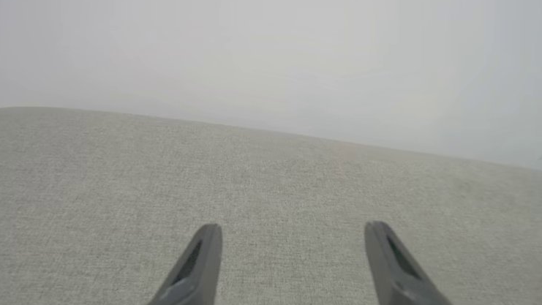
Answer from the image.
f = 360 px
The surface at (x=415, y=118) and the surface at (x=399, y=6) differ in depth, and the closer of them is the surface at (x=399, y=6).
The surface at (x=492, y=45) and the surface at (x=294, y=165) differ in depth, and the closer of them is the surface at (x=294, y=165).
The surface at (x=477, y=297) and the surface at (x=118, y=180) differ in depth, and the closer of them is the surface at (x=477, y=297).
The distance between the camera and the surface at (x=118, y=211) comes out to 0.28 m.
In the real scene, the surface at (x=415, y=118) and the surface at (x=118, y=180) are separated by 0.51 m, point to point.
Straight-line distance, the surface at (x=399, y=6) to the surface at (x=492, y=45): 0.18 m.
